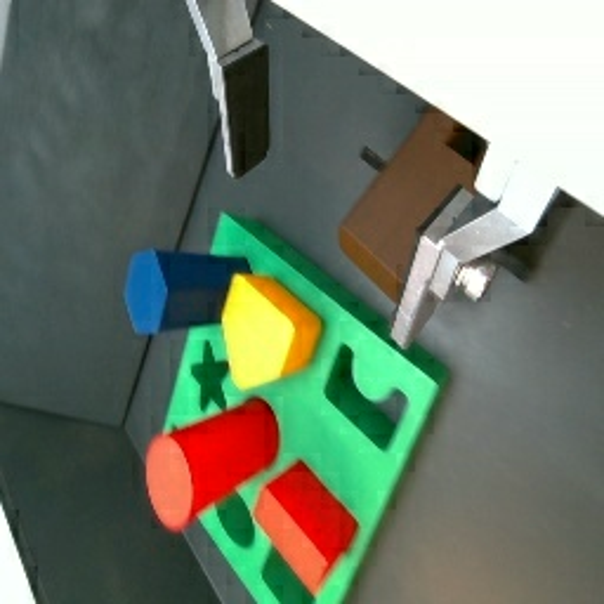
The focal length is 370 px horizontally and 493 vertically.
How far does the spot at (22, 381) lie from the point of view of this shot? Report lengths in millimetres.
around 490 millimetres
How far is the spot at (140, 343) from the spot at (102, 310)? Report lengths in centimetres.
around 5.8 centimetres
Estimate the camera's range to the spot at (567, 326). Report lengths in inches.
around 10.1 inches
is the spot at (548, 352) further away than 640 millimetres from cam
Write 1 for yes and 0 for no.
0
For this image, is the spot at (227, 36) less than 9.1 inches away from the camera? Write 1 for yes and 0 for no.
1
